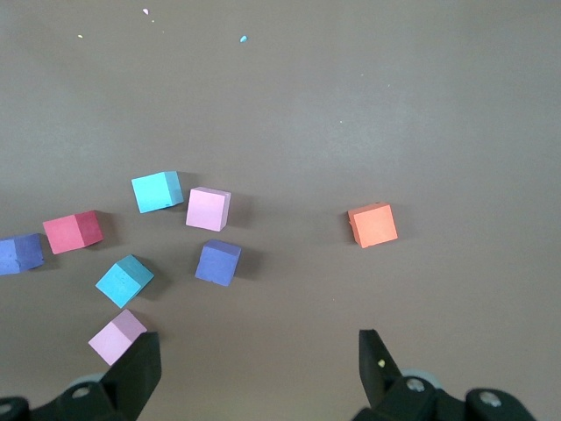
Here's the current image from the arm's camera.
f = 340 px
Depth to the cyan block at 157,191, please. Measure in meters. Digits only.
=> 0.567
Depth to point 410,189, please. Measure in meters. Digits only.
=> 0.609
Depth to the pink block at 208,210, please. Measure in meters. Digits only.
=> 0.568
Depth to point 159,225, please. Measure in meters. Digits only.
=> 0.638
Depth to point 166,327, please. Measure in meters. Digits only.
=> 0.664
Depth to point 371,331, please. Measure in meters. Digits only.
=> 0.143
